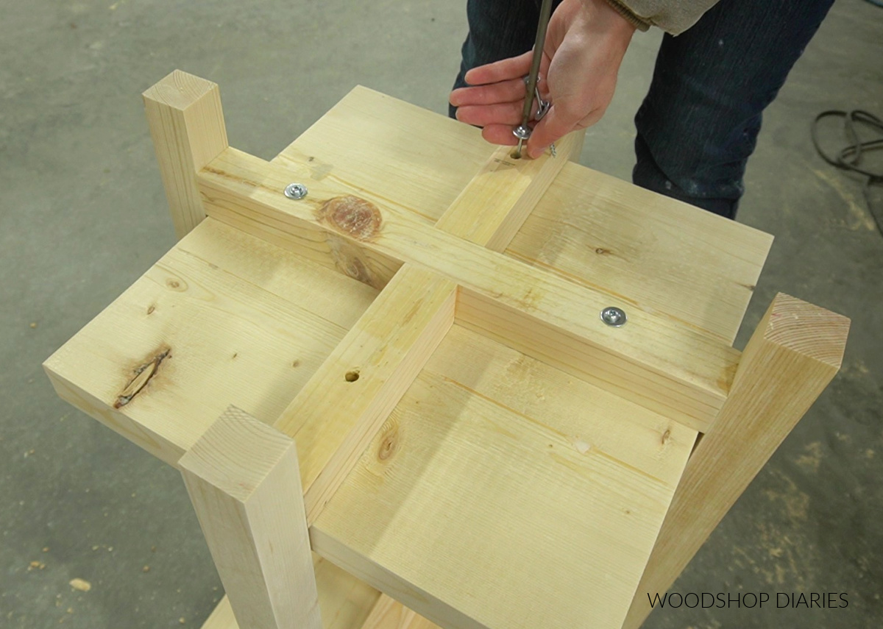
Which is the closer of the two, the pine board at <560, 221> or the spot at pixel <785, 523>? pine board at <560, 221>
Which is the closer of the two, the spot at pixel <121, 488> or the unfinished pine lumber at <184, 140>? unfinished pine lumber at <184, 140>
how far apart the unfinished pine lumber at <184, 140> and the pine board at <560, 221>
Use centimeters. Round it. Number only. 29
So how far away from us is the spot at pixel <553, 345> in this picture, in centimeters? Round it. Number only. 70
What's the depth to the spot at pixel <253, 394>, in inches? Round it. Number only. 27
